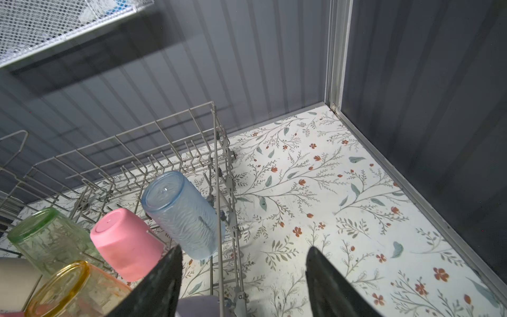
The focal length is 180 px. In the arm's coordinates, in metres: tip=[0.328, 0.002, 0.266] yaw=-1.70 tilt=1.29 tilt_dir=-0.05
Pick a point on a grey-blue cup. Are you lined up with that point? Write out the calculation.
Grey-blue cup: pixel (182, 214)
Spot straight below the gripper: below the image
Gap right in the image ≈ -0.111 m
Gap up in the image ≈ 0.091 m
Image right, in the arm's axes = (cos(yaw), sin(yaw)) = (cos(-1.70), sin(-1.70)) = (-0.129, -0.992)
Image up, in the arm's axes = (-sin(yaw), cos(yaw)) = (0.992, -0.129)
Move = gap right × image right + gap up × image up = -0.111 × (-0.129, -0.992) + 0.091 × (0.992, -0.129) = (0.105, 0.098) m
New position = tip + move = (0.328, 0.002) + (0.105, 0.098) = (0.433, 0.100) m
Length of the move = √(0.105² + 0.098²) = 0.144 m
Lined up (within 0.02 m)? 0.144 ≥ 0.02, so no
